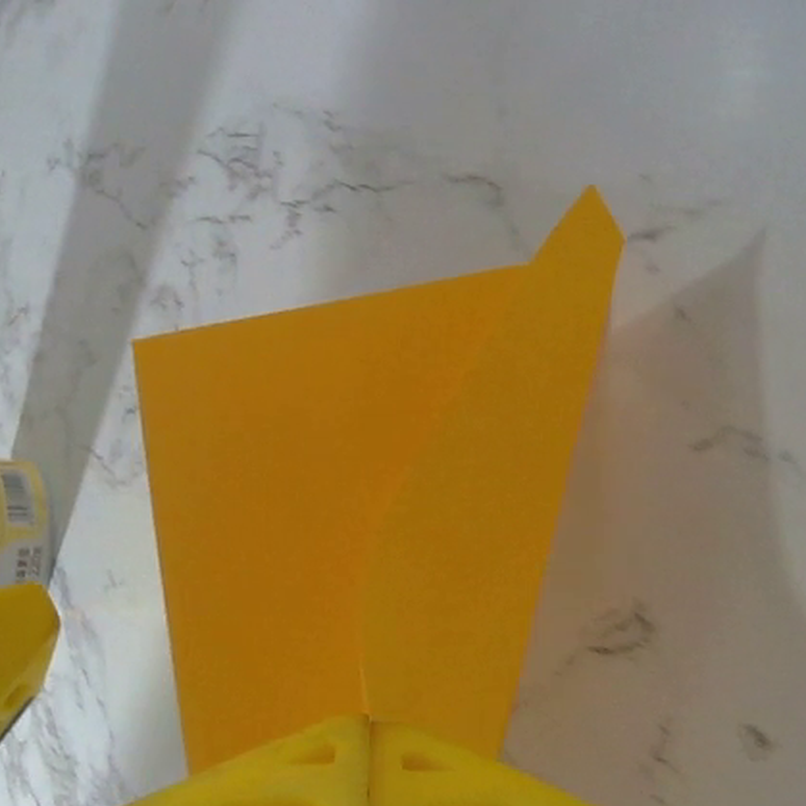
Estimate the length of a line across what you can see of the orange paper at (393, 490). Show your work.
True size ≈ 6.8 cm
Opposite edges: (156, 521), (567, 469)
Apparent size = √((567 - 156)² + (521 - 469)²) = 414 px
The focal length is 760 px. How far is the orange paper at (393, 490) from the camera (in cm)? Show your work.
Distance = focal length · true size / apparent size = 760 · 6.8 / 414 = 12.5 cm
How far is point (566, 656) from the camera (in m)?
0.142
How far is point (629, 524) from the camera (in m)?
0.134
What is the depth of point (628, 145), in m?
0.138
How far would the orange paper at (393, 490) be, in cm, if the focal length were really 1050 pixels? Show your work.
Distance = focal length · true size / apparent size = 1050 · 6.8 / 414 = 17.2 cm
